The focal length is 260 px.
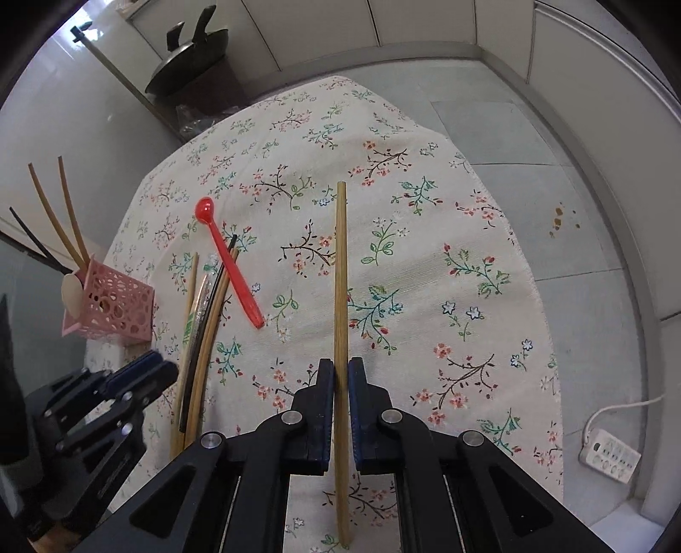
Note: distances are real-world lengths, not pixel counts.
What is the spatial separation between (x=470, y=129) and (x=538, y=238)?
0.349 metres

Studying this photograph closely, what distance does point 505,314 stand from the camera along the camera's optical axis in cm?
15.6

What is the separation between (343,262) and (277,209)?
0.132 metres

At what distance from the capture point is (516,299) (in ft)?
0.511

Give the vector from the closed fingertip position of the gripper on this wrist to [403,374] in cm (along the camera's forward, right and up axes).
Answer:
(3.7, 4.0, -1.3)

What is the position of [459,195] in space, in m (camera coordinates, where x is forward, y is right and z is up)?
(0.194, 0.100, 0.088)

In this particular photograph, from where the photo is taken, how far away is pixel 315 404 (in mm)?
84

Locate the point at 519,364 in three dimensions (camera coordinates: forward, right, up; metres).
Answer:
(0.144, 0.120, -0.044)

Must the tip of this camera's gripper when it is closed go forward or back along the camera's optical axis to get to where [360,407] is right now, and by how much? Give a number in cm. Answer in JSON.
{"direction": "back", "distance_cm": 4.9}

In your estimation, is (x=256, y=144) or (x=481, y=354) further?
(x=256, y=144)

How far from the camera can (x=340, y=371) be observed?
121 millimetres

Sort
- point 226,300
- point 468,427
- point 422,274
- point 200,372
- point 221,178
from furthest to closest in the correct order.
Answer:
point 221,178 > point 226,300 > point 200,372 > point 422,274 > point 468,427

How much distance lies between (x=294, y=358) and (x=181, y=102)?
3.101 feet

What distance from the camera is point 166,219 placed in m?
0.282

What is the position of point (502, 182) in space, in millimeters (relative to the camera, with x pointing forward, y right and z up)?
(460, 354, 258)

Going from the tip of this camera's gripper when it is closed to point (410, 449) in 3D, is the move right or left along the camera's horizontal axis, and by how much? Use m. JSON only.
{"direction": "right", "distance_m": 0.017}

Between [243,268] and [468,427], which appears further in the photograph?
[243,268]

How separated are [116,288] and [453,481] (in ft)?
1.035

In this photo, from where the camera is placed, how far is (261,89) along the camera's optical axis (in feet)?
2.617

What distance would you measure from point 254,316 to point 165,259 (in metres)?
0.164

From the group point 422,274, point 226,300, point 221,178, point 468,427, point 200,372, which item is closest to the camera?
point 468,427

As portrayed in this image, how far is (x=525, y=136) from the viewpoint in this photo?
0.477 meters

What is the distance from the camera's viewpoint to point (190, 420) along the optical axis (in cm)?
18.8

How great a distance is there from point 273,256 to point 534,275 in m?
0.456

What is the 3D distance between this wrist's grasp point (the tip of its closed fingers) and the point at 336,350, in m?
0.012

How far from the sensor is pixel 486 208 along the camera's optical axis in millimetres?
180
